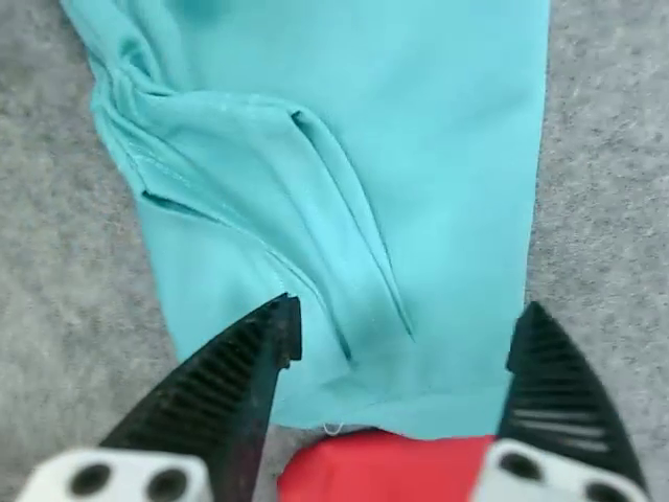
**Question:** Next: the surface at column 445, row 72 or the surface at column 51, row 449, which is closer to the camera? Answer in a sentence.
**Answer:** The surface at column 445, row 72 is closer.

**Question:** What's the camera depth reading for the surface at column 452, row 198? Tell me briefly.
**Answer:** Estimated at 166mm.

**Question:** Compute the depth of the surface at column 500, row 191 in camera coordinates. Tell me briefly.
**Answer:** About 165mm from the camera.

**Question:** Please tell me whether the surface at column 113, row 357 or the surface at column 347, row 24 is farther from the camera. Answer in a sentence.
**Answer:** It would be the surface at column 113, row 357.

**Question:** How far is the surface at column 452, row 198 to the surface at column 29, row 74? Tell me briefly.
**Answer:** approx 144mm

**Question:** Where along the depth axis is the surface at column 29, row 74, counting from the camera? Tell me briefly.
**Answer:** Maybe 151mm.

